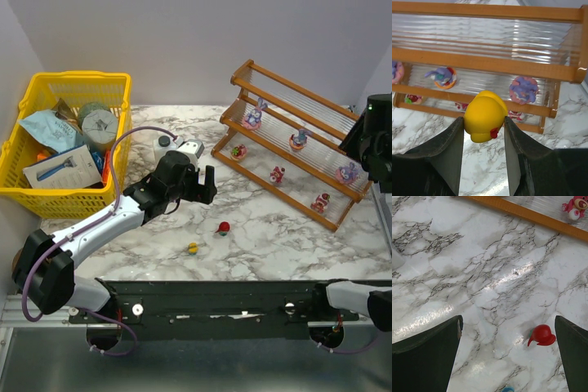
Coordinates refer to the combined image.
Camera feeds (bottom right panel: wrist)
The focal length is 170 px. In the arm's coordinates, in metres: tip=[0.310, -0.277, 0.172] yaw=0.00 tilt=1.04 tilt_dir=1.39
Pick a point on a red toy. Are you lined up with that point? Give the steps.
Red toy: at (543, 335)
Spot straight below the gripper: (486, 320)
Error right in the picture ≈ 0.087 m
Error up in the picture ≈ -0.025 m
Picture right, in the arm's axes = (cos(yaw), sin(yaw)) = (cos(0.00), sin(0.00)) = (1.000, 0.000)
Picture up, in the arm's axes = (-sin(yaw), cos(yaw)) = (0.000, 1.000)
Move = error right × picture right + error up × picture up = 0.087 × (1.000, 0.000) + (-0.025) × (0.000, 1.000) = (0.087, -0.025) m
Target = tip + move = (0.310, -0.277) + (0.087, -0.025) = (0.397, -0.302) m
Length of the move = √(0.087² + (-0.025)²) = 0.091 m
Lined up (within 0.02 m)? 0.091 ≥ 0.02, so no
